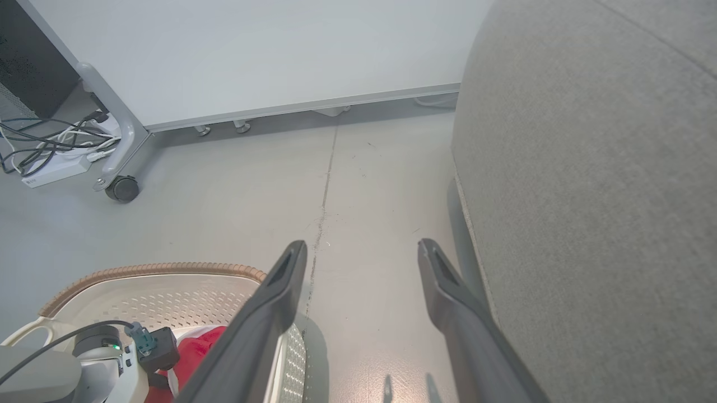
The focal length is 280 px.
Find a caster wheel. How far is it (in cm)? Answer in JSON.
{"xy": [123, 189], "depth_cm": 58.4}
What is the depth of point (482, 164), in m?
0.245
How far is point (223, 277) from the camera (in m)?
0.267
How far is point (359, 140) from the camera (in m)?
0.610
